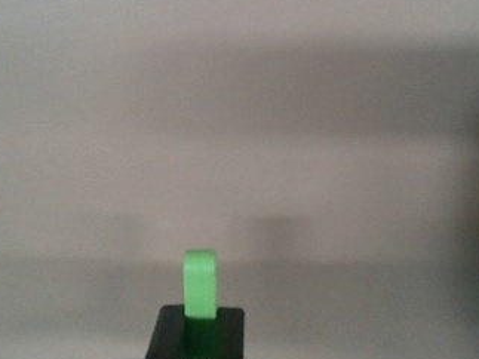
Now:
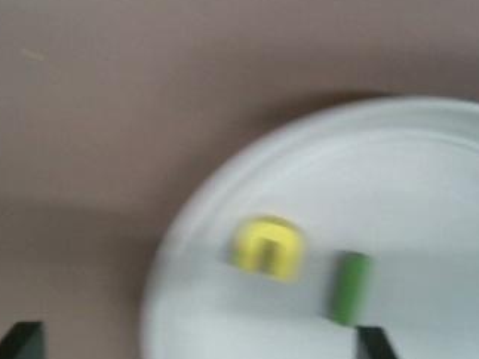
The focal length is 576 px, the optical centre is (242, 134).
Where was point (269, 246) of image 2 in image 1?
out of view
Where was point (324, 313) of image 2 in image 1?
out of view
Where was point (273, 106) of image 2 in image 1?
out of view
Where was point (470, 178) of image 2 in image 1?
out of view
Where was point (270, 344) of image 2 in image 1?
out of view
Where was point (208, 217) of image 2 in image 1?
out of view
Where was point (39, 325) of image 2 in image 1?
on the gripper
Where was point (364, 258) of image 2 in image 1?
out of view
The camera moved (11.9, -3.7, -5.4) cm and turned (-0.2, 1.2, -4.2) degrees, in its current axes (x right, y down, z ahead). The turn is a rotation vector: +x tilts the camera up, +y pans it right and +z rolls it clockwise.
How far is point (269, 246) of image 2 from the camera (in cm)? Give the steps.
In image 1: out of view, so can't triangulate
Depth by eye ≈ 23.2 cm
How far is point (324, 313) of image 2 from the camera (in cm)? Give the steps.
In image 1: out of view, so can't triangulate
Depth by eye ≈ 24.3 cm
